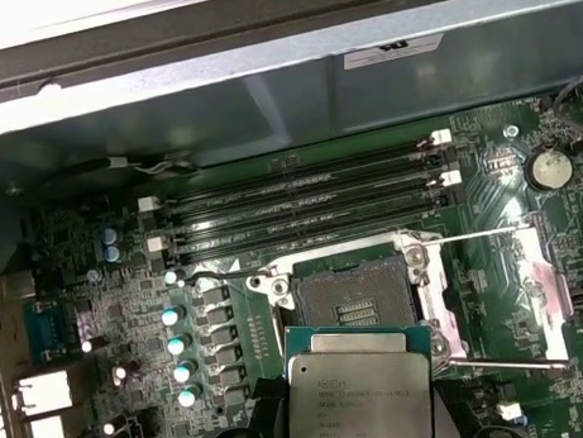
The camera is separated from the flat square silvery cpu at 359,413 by 15 cm.
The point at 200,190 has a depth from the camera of 27 cm.
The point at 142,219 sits 25 cm from the camera.
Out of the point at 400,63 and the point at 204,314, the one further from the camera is the point at 204,314.
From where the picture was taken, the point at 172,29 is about 11 cm away.
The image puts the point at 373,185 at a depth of 26 cm.
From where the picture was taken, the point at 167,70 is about 12 cm away.
